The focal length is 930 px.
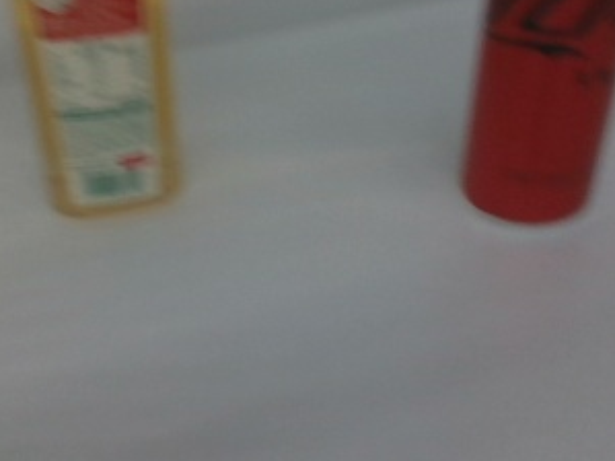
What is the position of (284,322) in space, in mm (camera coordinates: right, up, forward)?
(-9, -35, 362)

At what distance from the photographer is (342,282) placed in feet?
1.240

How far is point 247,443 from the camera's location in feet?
1.043

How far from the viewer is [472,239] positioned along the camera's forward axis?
0.399 meters

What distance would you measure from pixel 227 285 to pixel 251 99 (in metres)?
0.148

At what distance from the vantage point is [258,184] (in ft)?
1.423

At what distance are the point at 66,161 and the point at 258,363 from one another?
122 millimetres

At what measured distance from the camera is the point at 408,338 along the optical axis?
13.92 inches

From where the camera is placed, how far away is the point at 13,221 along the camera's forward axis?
1.364 ft

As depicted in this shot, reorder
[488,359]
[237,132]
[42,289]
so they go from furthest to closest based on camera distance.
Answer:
[237,132] → [42,289] → [488,359]

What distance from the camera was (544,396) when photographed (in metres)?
0.331

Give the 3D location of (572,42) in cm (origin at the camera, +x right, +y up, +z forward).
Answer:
(9.6, 6.8, 33.8)

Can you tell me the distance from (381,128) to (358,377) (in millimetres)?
167

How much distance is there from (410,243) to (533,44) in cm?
10.1

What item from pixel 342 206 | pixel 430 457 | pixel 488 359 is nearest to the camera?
pixel 430 457

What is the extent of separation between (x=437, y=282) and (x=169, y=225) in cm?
12.0

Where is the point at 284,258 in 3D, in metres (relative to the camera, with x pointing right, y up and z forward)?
(-0.010, -0.012, 0.391)

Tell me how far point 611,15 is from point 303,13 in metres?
0.328

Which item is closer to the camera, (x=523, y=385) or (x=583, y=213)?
(x=523, y=385)

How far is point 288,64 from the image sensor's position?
52.4 centimetres

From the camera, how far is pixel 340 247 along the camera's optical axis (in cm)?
39.6

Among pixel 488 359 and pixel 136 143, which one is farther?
pixel 136 143

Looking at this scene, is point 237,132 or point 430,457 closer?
point 430,457
